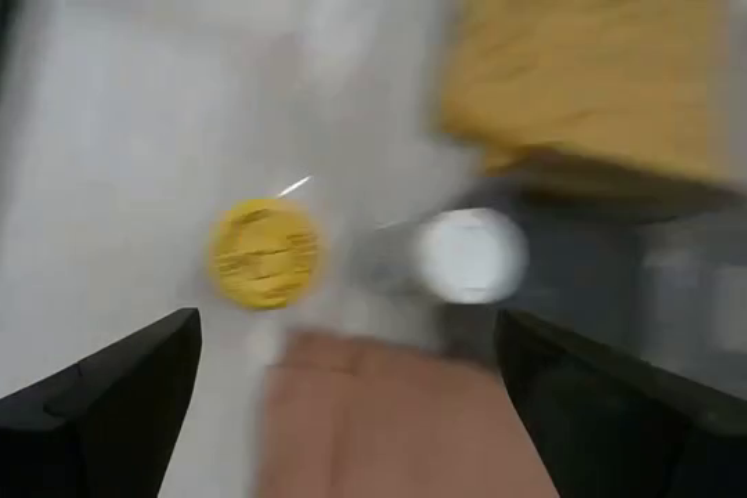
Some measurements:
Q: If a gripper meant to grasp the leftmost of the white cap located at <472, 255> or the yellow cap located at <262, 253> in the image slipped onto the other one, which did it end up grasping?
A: the white cap
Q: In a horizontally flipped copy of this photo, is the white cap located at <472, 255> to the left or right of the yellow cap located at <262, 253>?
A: left
